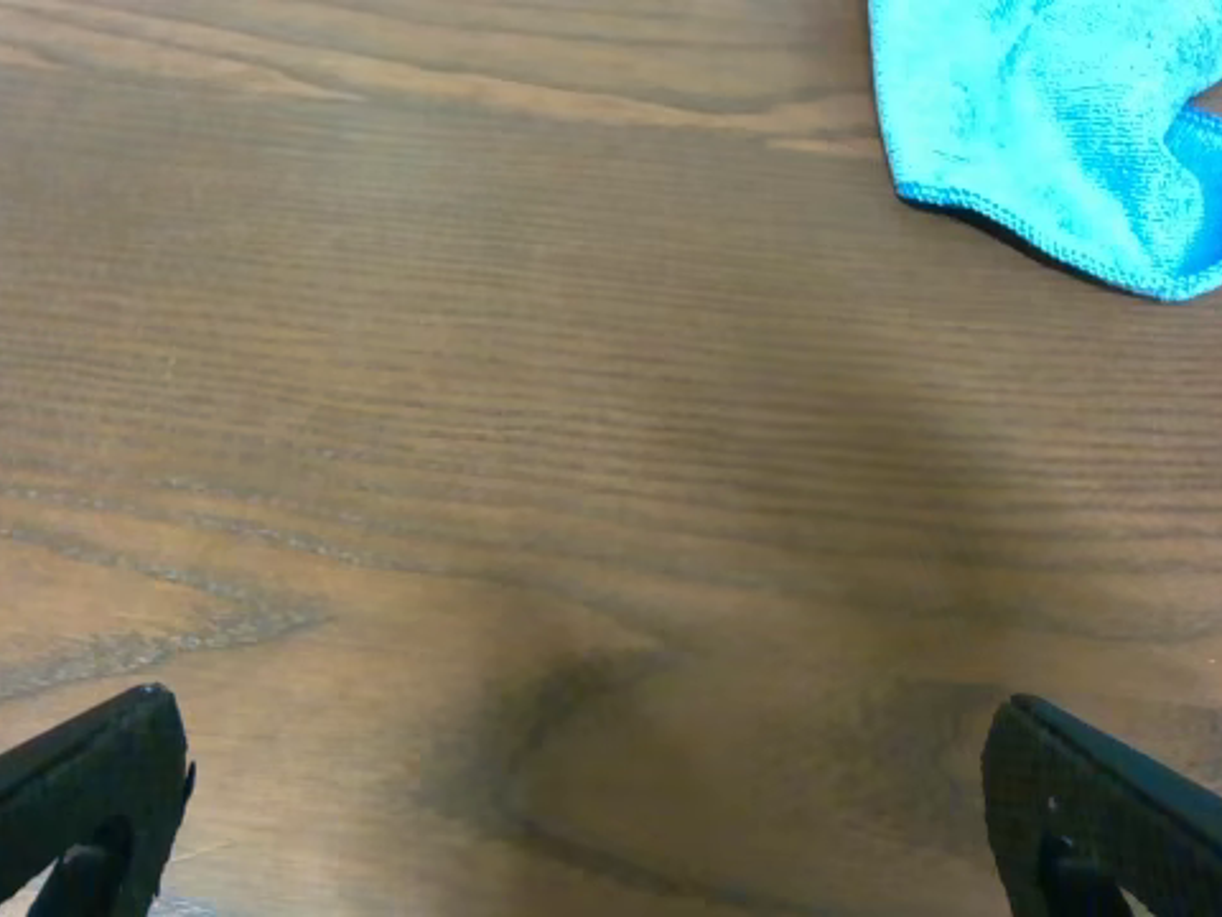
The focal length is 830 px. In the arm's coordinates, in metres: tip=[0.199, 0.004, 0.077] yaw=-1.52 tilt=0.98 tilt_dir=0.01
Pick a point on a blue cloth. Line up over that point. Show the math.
Blue cloth: at (1062, 138)
Going straight down, the gripper lands at: (553, 849)
Offset right in the image ≈ 0.166 m
Offset up in the image ≈ 0.215 m
Image right, in the arm's axes = (cos(yaw), sin(yaw)) = (cos(-1.52), sin(-1.52)) = (0.051, -0.999)
Image up, in the arm's axes = (-sin(yaw), cos(yaw)) = (0.999, 0.051)
Move = offset right * image right + offset up * image up = 0.166 * (0.051, -0.999) + 0.215 * (0.999, 0.051) = (0.223, -0.155) m
Target = tip + move = (0.199, 0.004) + (0.223, -0.155) = (0.422, -0.151) m
Distance to move = sqrt(0.223^2 + (-0.155)^2) = 0.272 m
Lined up to begin with (within 0.02 m)? 0.272 >= 0.02, so no
